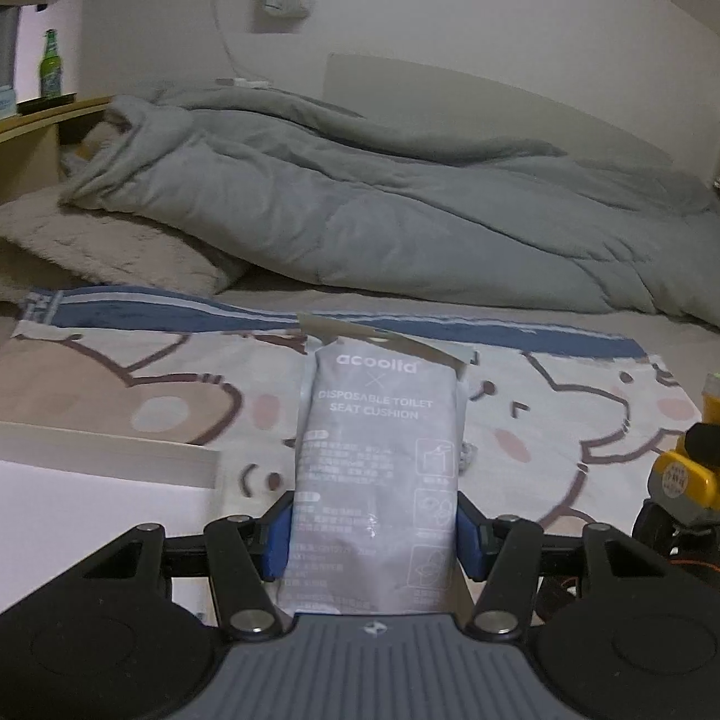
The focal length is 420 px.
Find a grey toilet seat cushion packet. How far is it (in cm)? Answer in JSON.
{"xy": [382, 398], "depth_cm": 15.9}
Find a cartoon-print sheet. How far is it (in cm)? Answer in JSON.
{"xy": [567, 436], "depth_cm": 44.2}
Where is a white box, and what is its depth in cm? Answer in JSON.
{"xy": [25, 501], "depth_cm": 27.4}
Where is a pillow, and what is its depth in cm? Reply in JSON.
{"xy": [108, 248], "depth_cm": 44.9}
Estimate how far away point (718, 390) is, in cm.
15.5
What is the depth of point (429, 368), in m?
0.17
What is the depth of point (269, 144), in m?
0.60
